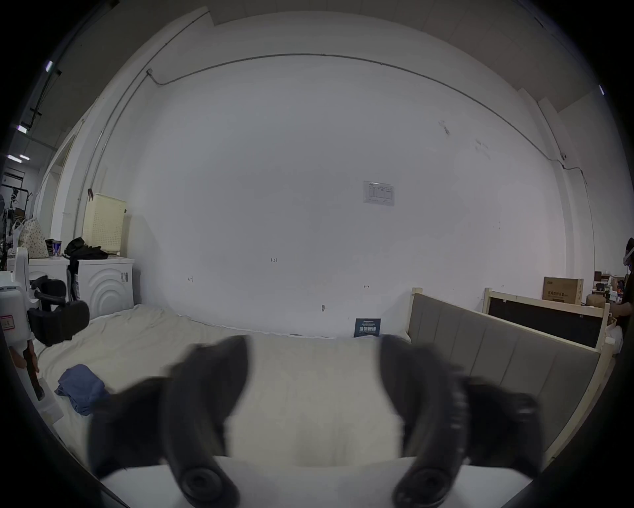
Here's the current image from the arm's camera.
- viewer distance to the point at (349, 257): 1194 mm
- viewer distance to the point at (286, 221): 1192 mm
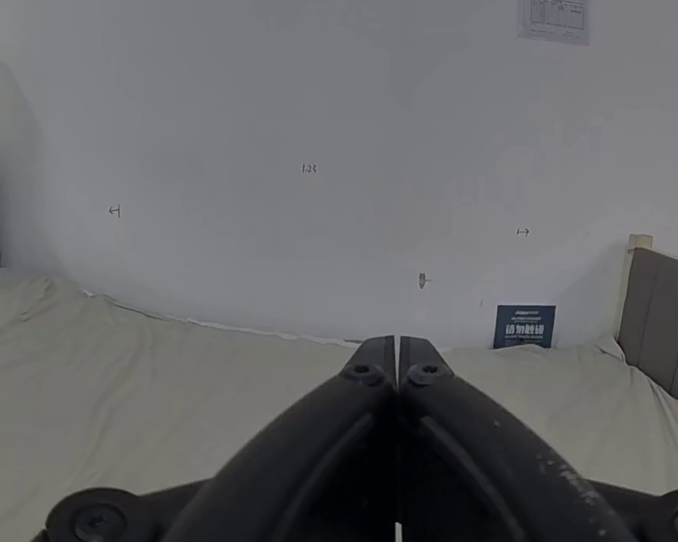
- viewer distance to the point at (319, 188): 1190 mm
- viewer distance to the point at (583, 145): 1059 mm
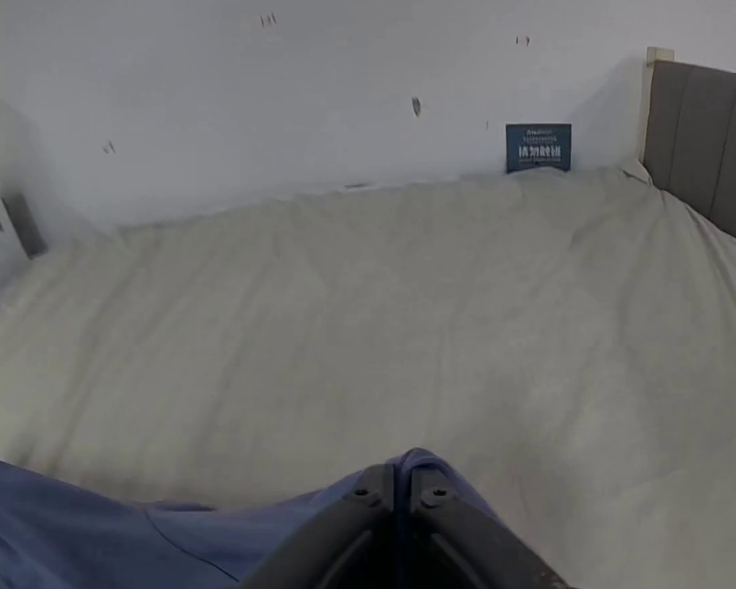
- viewer distance to the point at (484, 393): 340 mm
- viewer distance to the point at (687, 124): 523 mm
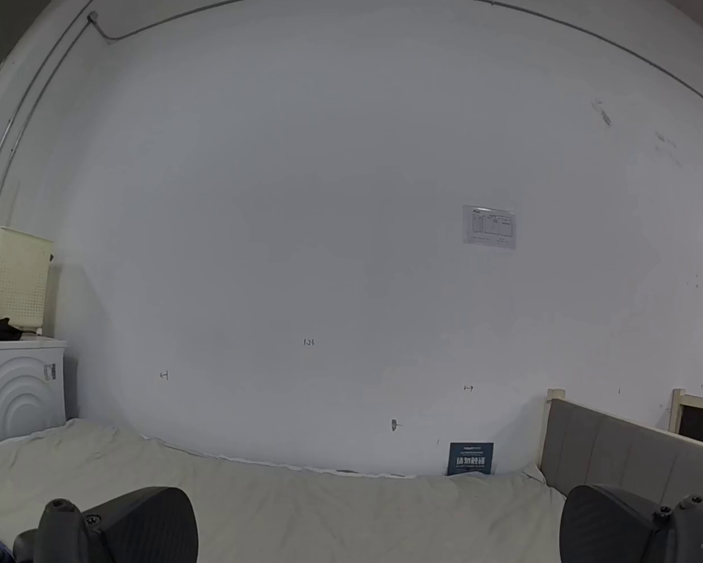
- viewer distance to the point at (594, 373): 1066 mm
- viewer distance to the point at (311, 298): 1214 mm
